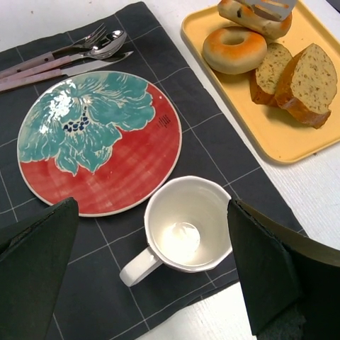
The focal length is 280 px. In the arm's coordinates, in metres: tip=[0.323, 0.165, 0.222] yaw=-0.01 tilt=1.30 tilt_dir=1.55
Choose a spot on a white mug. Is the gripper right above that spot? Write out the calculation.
White mug: pixel (189, 227)
Spot straight below the gripper: (154, 238)
Gap right in the picture ≈ 0.041 m
Gap up in the picture ≈ 0.031 m
Picture right, in the arm's axes = (cos(yaw), sin(yaw)) = (cos(-0.01), sin(-0.01)) = (1.000, -0.010)
Picture up, in the arm's axes = (-sin(yaw), cos(yaw)) = (0.010, 1.000)
Move = gap right · picture right + gap up · picture up = 0.041 · (1.000, -0.010) + 0.031 · (0.010, 1.000) = (0.041, 0.031) m
Target = tip + move = (0.323, 0.165) + (0.041, 0.031) = (0.364, 0.196) m
Length of the move = √(0.041² + 0.031²) = 0.051 m
Lined up (within 0.02 m)? 0.051 ≥ 0.02, so no
